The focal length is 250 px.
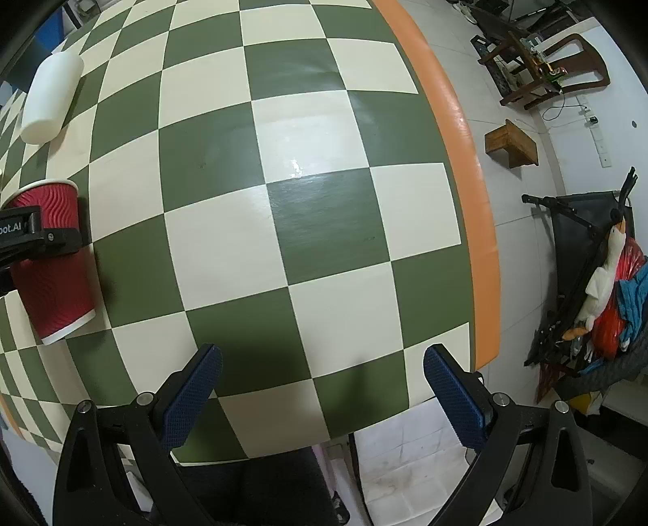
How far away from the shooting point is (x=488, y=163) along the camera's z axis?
1.00 metres

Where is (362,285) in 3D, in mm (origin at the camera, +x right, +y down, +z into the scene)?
(27, 8, 161)

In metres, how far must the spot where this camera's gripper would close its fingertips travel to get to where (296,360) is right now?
0.04

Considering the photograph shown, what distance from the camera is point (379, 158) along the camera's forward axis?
6.14 inches

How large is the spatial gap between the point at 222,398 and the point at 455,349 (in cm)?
18.9

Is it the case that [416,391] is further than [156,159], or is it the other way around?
[416,391]

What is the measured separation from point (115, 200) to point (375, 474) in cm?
73.7

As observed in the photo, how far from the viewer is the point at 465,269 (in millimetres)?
174

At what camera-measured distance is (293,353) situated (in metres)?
0.16

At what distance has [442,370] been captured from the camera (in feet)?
0.28

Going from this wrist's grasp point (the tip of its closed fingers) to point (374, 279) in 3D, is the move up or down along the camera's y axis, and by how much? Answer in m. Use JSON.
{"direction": "up", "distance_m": 0.032}

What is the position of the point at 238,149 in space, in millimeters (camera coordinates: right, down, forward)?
(-54, -80, 140)

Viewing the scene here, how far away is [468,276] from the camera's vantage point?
0.17m

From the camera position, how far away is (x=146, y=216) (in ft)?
0.44

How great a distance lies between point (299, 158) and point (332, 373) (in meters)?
0.15

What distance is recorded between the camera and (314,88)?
0.471 ft

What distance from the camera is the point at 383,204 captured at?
15.9 centimetres

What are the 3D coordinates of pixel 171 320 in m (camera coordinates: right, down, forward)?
(-0.101, 0.032, 0.142)

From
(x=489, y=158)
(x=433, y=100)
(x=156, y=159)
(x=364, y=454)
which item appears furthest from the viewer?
(x=489, y=158)

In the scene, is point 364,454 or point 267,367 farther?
point 364,454

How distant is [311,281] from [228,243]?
0.06 meters

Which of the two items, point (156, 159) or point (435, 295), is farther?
point (435, 295)

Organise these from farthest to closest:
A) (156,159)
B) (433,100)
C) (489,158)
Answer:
(489,158) > (433,100) > (156,159)

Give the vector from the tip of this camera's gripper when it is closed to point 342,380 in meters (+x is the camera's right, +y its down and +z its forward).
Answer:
(0.014, 0.041, 0.036)

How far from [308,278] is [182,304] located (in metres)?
0.09

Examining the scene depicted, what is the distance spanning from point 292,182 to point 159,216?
0.303 feet

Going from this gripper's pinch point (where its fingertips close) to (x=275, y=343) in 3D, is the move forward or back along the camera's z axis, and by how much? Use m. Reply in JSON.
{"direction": "forward", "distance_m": 0.026}
